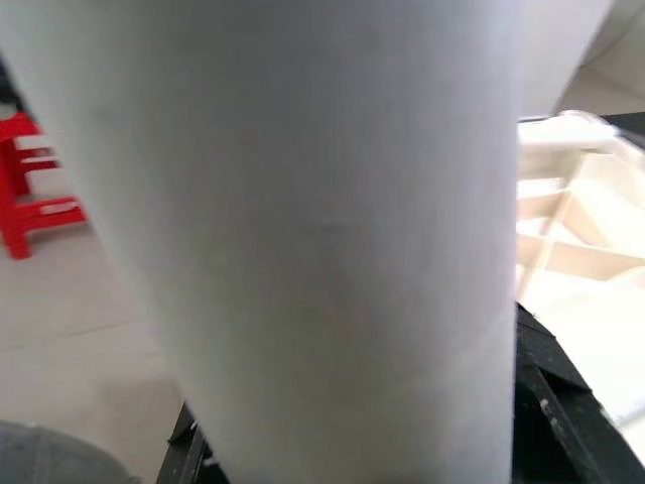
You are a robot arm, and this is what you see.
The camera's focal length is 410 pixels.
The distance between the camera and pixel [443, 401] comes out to 6.0 cm.
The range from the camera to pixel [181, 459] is 6.6 cm.
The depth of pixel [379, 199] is 4.8 cm.
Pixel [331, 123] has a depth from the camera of 4.5 cm.
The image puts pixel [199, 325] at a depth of 5.5 cm.
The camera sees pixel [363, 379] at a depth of 5.6 cm.
